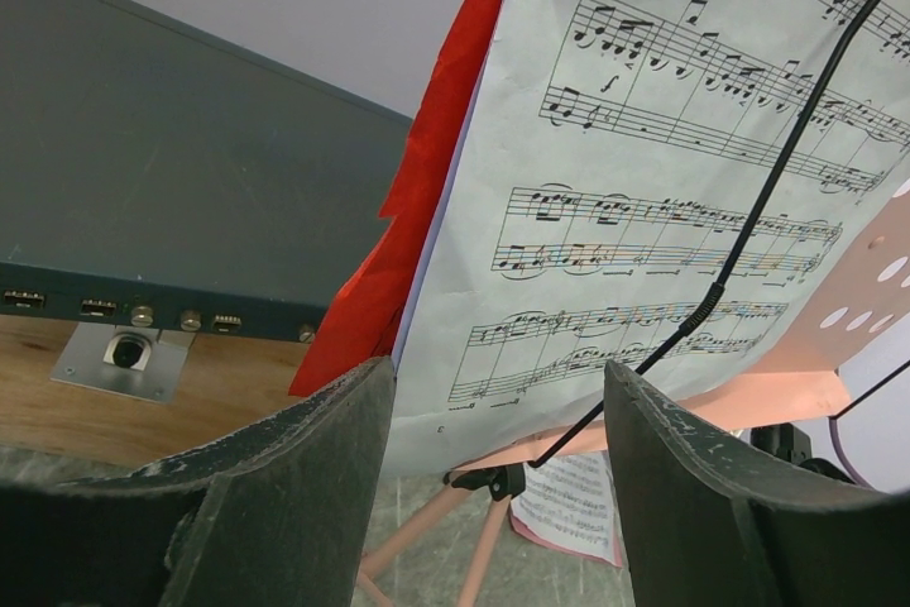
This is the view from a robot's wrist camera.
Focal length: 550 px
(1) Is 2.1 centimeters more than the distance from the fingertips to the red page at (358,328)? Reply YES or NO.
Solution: NO.
